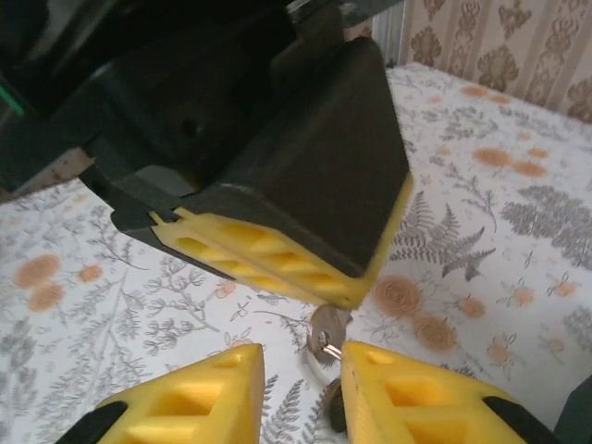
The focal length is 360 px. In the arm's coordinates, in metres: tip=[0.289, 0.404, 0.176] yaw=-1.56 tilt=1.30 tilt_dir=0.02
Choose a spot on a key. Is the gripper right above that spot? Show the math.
Key: at (326, 331)
Spot straight below the gripper: (303, 359)
Error right in the image ≈ 0.007 m
Error up in the image ≈ 0.008 m
Image right, in the arm's axes = (cos(yaw), sin(yaw)) = (cos(-1.56), sin(-1.56)) = (0.011, -1.000)
Image up, in the arm's axes = (-sin(yaw), cos(yaw)) = (1.000, 0.011)
Move = error right × image right + error up × image up = 0.007 × (0.011, -1.000) + 0.008 × (1.000, 0.011) = (0.008, -0.007) m
New position = tip + move = (0.289, 0.404) + (0.008, -0.007) = (0.297, 0.397) m
Distance to move = √(0.008² + (-0.007)²) = 0.011 m
Lined up (within 0.02 m)? 0.011 < 0.02, so yes
